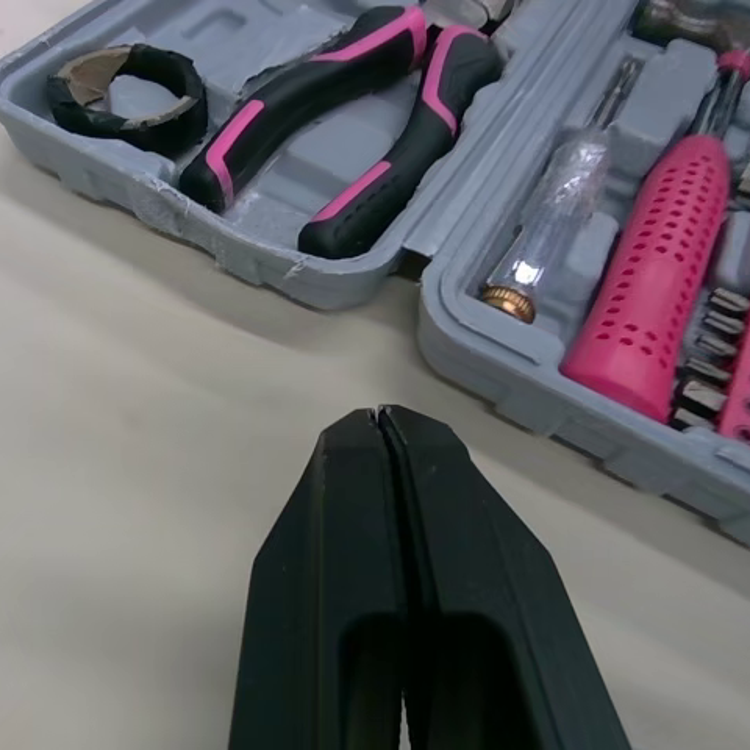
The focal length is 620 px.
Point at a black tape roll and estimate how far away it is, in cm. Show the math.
Location: (80, 85)
Opposite edges: (56, 74), (207, 114)
Apparent size = √((207 − 56)² + (114 − 74)²) = 156 px
True size ≈ 4.5 cm
Depth = focal length × true size / apparent size = 620 × 4.5 / 156 = 17.9 cm
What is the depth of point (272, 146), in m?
0.166
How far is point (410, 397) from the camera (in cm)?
13.8
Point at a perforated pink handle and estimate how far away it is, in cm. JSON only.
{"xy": [625, 350], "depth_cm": 12.9}
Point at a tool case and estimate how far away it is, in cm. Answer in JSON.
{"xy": [563, 47], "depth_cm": 19.6}
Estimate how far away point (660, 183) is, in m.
0.163
